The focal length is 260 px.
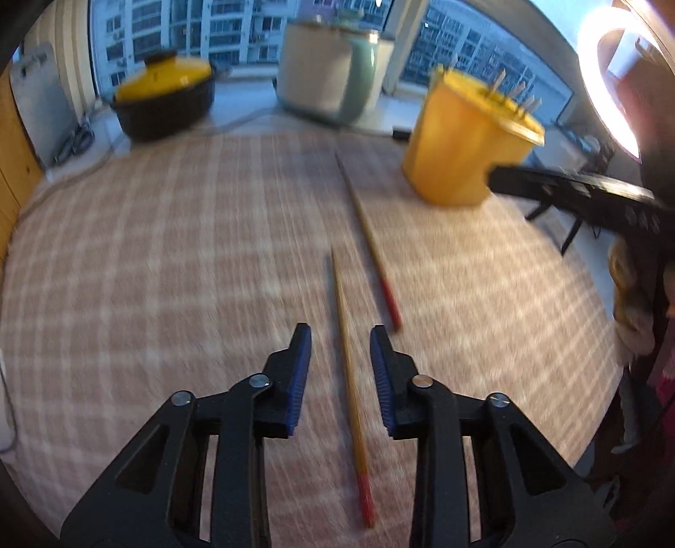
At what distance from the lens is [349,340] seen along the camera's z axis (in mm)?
182

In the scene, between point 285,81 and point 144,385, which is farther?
point 285,81

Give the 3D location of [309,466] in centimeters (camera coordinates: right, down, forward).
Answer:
(-1.8, 12.8, 13.0)

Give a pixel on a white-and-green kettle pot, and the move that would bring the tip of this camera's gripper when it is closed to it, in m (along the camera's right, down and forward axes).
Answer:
(333,71), offset (-0.006, -0.288, 0.137)

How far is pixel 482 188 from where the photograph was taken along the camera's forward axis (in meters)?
0.264

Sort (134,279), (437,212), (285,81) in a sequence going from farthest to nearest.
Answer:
(285,81) → (437,212) → (134,279)

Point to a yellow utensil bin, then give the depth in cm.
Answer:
[461,138], 20.4 cm

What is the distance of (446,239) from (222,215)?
22.7 centimetres

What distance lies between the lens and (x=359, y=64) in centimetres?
23.5

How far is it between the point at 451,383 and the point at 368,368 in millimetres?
72

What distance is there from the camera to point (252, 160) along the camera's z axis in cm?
26.2

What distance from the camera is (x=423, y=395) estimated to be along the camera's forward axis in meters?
0.072

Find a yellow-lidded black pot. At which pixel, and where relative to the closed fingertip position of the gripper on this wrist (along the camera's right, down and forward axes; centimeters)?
[164, 101], offset (-20.5, -23.1, 7.8)

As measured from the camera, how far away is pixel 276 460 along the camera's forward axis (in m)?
0.128

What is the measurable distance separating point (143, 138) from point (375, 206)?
316 mm

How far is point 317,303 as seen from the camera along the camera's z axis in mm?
193

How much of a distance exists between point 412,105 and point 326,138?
1.040ft

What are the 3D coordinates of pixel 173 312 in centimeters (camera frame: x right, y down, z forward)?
(-12.1, 3.4, 16.2)

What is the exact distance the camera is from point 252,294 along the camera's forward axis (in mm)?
185

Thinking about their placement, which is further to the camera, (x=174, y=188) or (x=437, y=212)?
(x=437, y=212)

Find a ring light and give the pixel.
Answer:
(608, 80)
